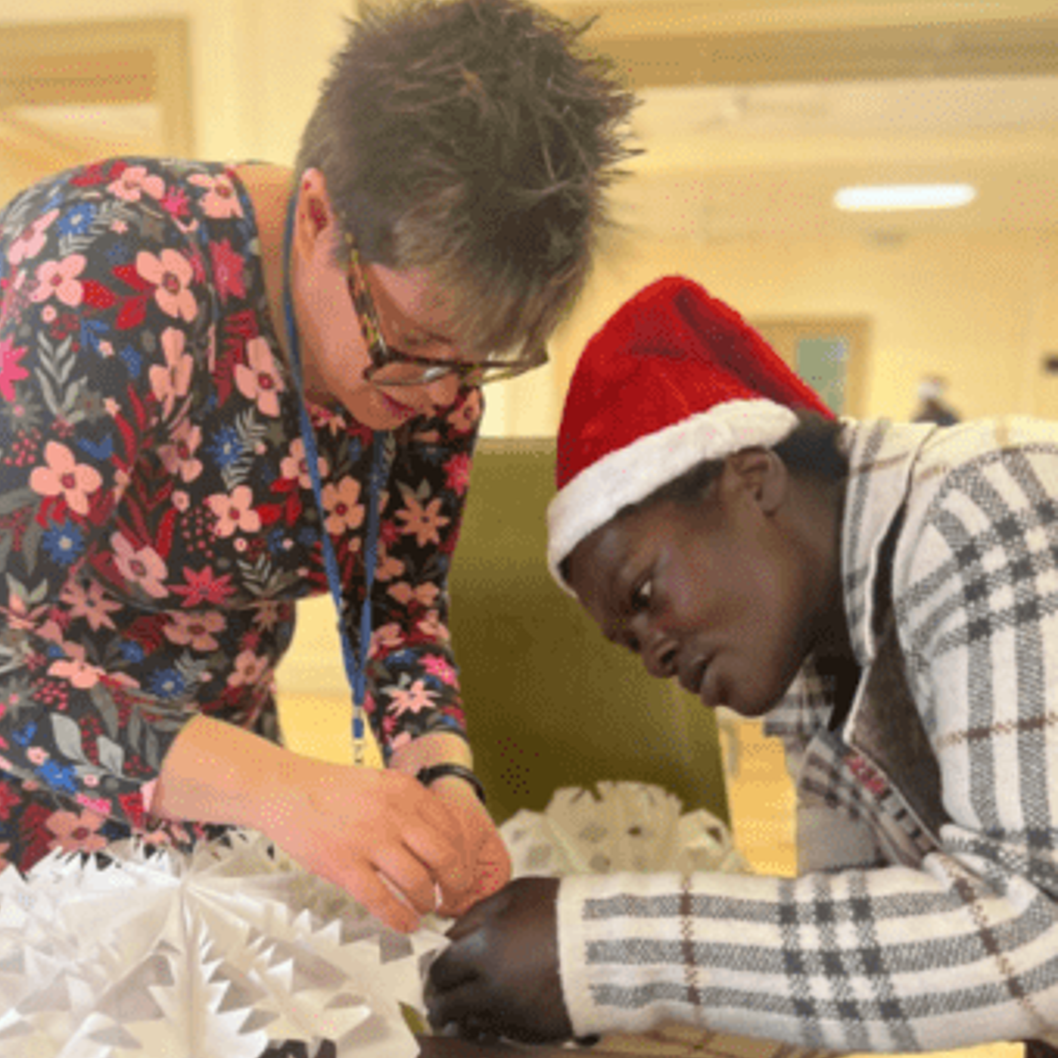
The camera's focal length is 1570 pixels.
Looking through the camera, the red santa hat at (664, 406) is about one hundred fourteen centimetres away.
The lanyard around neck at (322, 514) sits one hundred twenty-five centimetres from the camera.
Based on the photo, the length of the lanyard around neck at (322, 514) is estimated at forty-eight centimetres.
